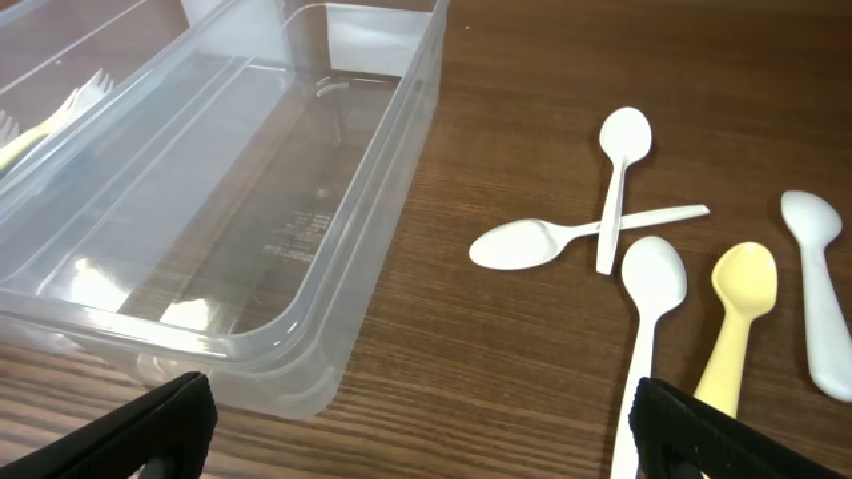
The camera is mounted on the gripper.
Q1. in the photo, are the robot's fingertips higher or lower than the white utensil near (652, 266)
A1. lower

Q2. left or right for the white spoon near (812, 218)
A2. right

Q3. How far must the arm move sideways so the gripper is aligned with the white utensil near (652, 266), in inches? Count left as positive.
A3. -5.4

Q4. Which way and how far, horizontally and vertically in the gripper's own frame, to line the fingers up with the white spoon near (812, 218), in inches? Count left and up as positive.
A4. (-9.8, -1.2)

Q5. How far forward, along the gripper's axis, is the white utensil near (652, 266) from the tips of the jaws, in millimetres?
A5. 154

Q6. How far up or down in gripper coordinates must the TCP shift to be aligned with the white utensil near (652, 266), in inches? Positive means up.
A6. -2.0

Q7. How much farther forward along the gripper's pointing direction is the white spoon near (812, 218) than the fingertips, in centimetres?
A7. 18.3

